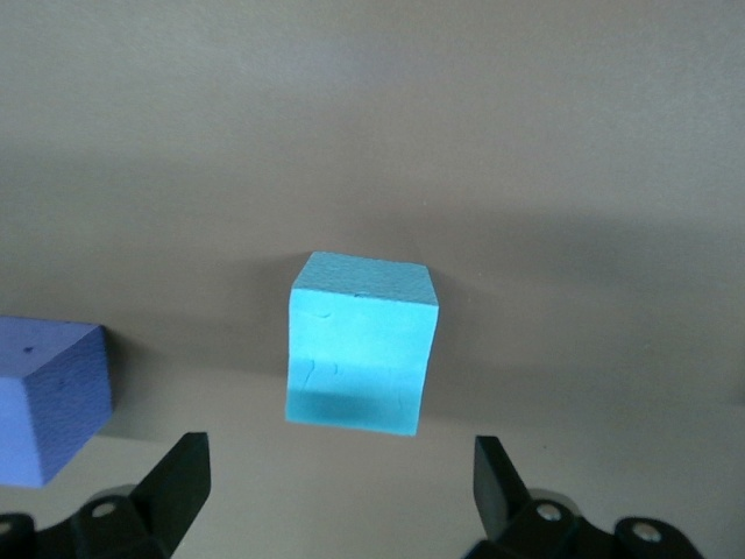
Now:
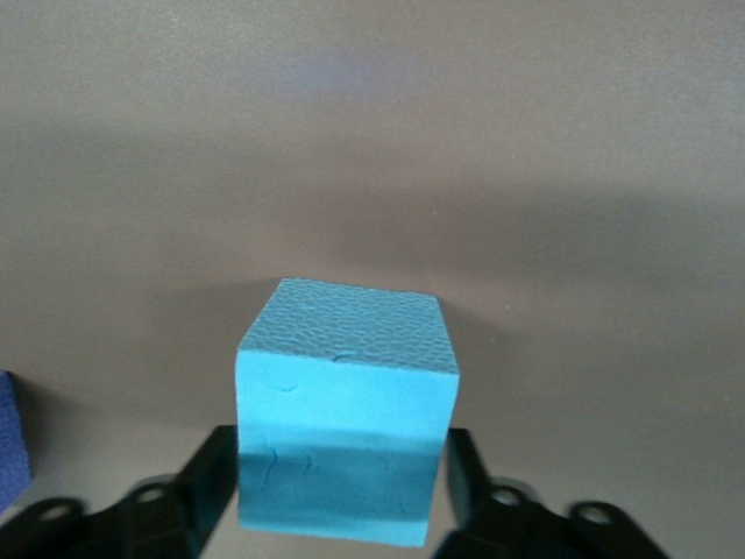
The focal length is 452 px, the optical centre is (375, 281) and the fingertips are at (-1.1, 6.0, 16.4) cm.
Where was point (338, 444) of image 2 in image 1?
[357, 355]
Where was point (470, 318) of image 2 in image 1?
[451, 281]
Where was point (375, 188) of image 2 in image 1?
[381, 185]
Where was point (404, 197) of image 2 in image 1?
[403, 192]
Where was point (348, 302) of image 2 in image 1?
[362, 266]
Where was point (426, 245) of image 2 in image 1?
[419, 227]
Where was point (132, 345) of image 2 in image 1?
[198, 303]
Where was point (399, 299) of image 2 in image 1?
[399, 266]
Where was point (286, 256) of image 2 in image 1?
[316, 236]
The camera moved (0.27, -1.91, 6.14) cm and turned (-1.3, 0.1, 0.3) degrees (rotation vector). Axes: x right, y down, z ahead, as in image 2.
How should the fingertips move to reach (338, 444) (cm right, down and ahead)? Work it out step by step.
Match in image 1: (357, 355)
Lens distortion: small
Without the rotation = (357, 355) rotated by (1.3, -0.1, -0.3) degrees = (357, 345)
Disparity in y = 345 - 444 = -99 px
Pixels from centre = 345 - 281 = 64 px
Depth = (focal length * move down - pixels from centre * move ahead) / disparity = (452 * (-1.91) - 64 * 6.14) / (-99) = (-863.32 - 392.96) / (-99) = -1256.28 / (-99) = 12.7 cm
Right of the camera = (x - centre x) * depth / focal length = (338 - 375) * 12.7 / 452 = -1.0 cm
Down from the camera = (y - centre y) * depth / focal length = (444 - 281) * 12.7 / 452 = 4.6 cm
From the fingertips = (right, down, depth) - fingertips = (-1.0, 4.6, 12.7) - (-1.1, 6.0, 16.4) = (0.1, -1.4, -3.7) cm
Between the fingers? maybe
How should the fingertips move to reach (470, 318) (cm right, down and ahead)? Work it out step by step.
Match in image 1: (451, 281)
Lens distortion: small
Without the rotation = (451, 281) rotated by (1.3, -0.1, -0.3) degrees = (450, 270)
Disparity in y = 270 - 318 = -48 px
Pixels from centre = 270 - 281 = -11 px
Depth = (focal length * move down - pixels from centre * move ahead) / disparity = (452 * (-1.91) - (-11) * 6.14) / (-48) = (-863.32 - (-67.54)) / (-48) = -795.78 / (-48) = 16.6 cm
Right of the camera = (x - centre x) * depth / focal length = (470 - 375) * 16.6 / 452 = 3.5 cm
Down from the camera = (y - centre y) * depth / focal length = (318 - 281) * 16.6 / 452 = 1.4 cm
From the fingertips = (right, down, depth) - fingertips = (3.5, 1.4, 16.6) - (-1.1, 6.0, 16.4) = (4.6, -4.6, 0.2) cm
Between the fingers? no
